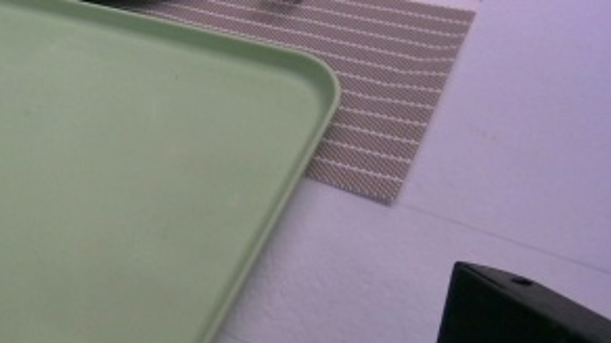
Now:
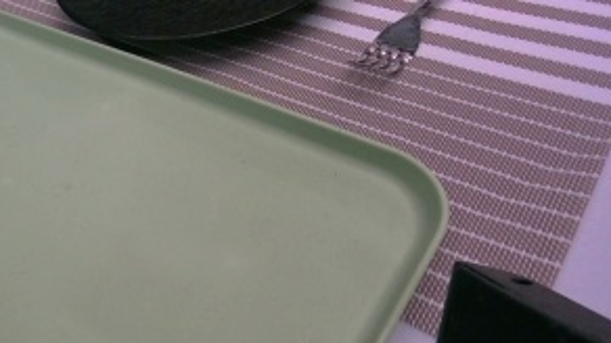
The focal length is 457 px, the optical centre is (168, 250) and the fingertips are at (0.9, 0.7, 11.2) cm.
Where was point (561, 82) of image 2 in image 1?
out of view
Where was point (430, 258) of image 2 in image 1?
[323, 130]
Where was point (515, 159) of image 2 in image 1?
[393, 55]
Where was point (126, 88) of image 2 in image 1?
[70, 30]
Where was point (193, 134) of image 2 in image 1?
[132, 61]
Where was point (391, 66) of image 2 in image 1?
out of view
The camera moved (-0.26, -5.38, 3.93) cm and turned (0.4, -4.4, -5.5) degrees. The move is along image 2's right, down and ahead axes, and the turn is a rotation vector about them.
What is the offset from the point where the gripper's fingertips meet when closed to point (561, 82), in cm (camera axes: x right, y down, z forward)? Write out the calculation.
Match in image 1: out of view, so can't triangulate
Depth by eye: about 22.6 cm
Right of the camera: about 19.7 cm
Down from the camera: about -8.4 cm
Offset = (right, down, depth) - fingertips = (19.7, -8.4, 22.6) - (0.9, 0.7, 11.2) = (18.8, -9.1, 11.4) cm
Between the fingers? no
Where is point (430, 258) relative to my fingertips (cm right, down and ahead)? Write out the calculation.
Match in image 1: (323, 130)
Lens distortion: small
Corrected for the turn = (323, 130) rotated by (-0.4, 4.4, 5.5) degrees = (374, 147)
Disparity in y = 147 - 258 = -111 px
Pixels from centre = 147 - 250 = -103 px
Depth = (focal length * move down - pixels from centre * move ahead) / disparity = (457 * (-5.38) - (-103) * 3.93) / (-111) = (-2458.66 - (-404.79)) / (-111) = -2053.87 / (-111) = 18.5 cm
Right of the camera = (x - centre x) * depth / focal length = (430 - 168) * 18.5 / 457 = 10.6 cm
Down from the camera = (y - centre y) * depth / focal length = (258 - 250) * 18.5 / 457 = 0.3 cm
Offset = (right, down, depth) - fingertips = (10.6, 0.3, 18.5) - (0.9, 0.7, 11.2) = (9.7, -0.4, 7.3) cm
Between the fingers? no
